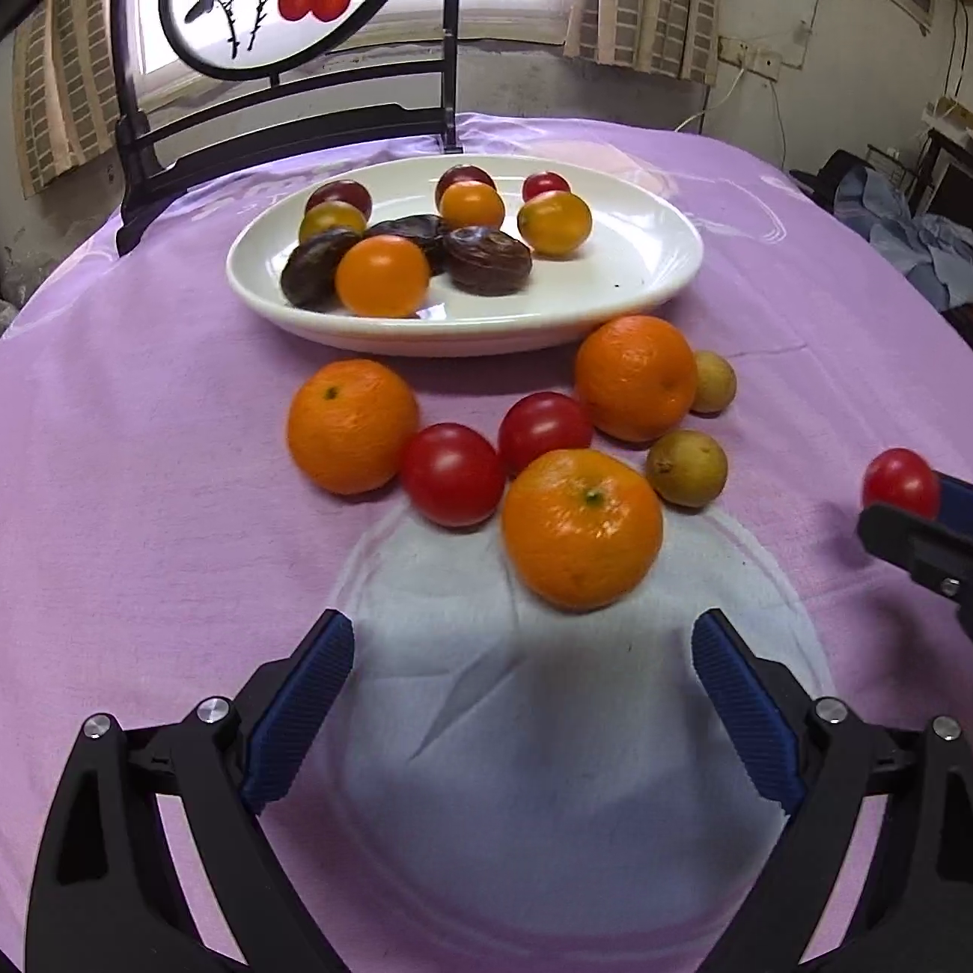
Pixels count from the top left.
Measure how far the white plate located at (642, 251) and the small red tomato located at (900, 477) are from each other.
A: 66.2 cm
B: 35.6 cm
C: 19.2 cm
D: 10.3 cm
C

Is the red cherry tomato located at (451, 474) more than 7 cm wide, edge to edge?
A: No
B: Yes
A

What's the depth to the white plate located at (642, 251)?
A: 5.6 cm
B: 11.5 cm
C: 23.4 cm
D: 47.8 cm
C

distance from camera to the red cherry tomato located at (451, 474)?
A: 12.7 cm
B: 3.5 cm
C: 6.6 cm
A

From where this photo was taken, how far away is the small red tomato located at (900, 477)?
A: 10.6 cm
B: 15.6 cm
A

